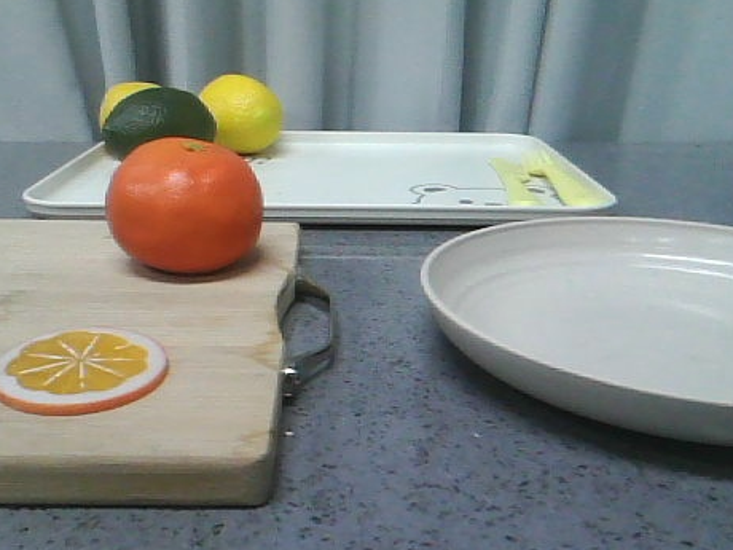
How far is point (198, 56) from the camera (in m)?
0.750
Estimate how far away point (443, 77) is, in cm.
73.4
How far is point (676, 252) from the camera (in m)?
0.388
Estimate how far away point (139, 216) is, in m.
0.332
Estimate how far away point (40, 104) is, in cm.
73.9
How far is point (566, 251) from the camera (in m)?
0.396
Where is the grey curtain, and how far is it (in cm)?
(568, 56), 73.5 cm
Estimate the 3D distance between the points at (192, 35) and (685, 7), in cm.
47.8
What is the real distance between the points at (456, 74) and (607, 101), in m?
0.160
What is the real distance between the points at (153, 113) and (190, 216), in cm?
27.3
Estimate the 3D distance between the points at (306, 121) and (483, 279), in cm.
43.4
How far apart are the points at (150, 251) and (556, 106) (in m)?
0.546
